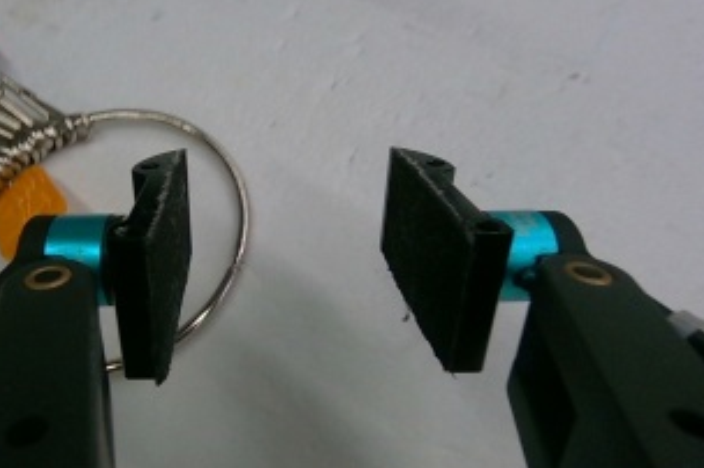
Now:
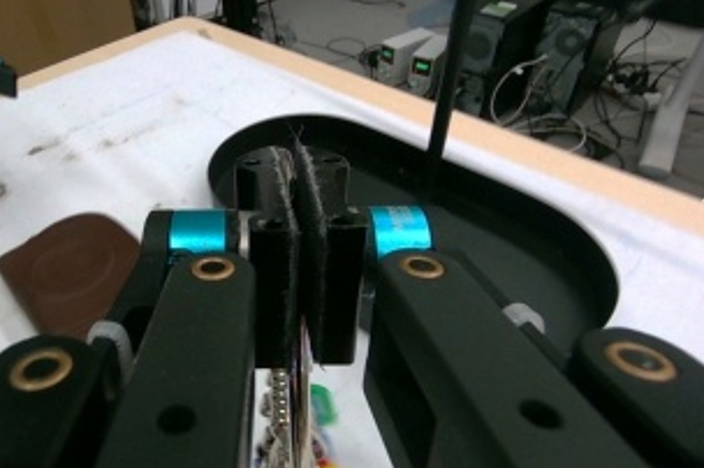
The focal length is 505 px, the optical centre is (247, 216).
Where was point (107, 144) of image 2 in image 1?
out of view
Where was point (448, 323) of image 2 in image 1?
on the gripper
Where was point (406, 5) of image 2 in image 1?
out of view
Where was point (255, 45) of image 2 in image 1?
out of view
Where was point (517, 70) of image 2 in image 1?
out of view
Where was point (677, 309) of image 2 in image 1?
out of view
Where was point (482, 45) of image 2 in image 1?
out of view
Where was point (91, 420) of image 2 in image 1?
on the gripper
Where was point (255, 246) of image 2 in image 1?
on the gripper
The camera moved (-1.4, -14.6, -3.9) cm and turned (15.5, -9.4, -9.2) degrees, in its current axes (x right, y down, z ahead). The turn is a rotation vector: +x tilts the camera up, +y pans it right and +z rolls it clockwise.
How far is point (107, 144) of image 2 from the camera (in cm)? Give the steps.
Same point in image 1: out of view, so can't triangulate
Depth by eye ≈ 49.6 cm
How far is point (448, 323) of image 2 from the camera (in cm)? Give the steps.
Same point in image 1: it moves with the camera, so can't triangulate
Depth by eye ≈ 6.3 cm
